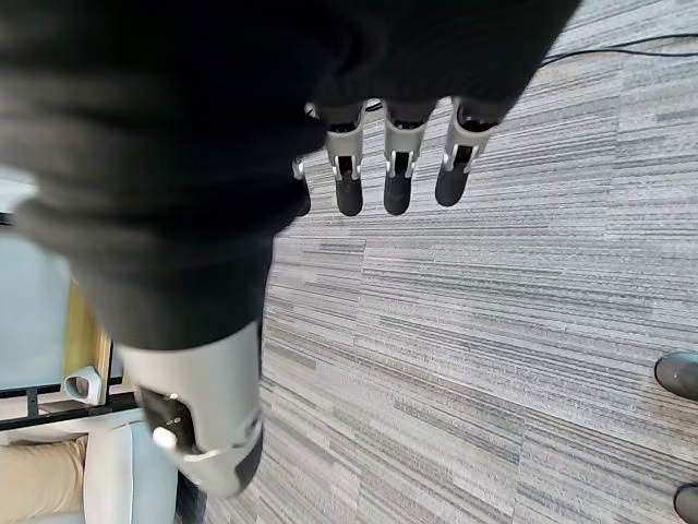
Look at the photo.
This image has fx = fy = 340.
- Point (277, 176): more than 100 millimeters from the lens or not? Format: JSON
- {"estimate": false}
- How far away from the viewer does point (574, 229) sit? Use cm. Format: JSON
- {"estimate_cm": 55.6}
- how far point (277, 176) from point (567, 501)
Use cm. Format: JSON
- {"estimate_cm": 71.0}
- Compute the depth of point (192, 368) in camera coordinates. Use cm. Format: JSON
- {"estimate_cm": 6.0}
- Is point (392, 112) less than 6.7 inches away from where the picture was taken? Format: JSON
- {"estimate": true}
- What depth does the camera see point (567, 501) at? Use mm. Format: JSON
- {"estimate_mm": 536}
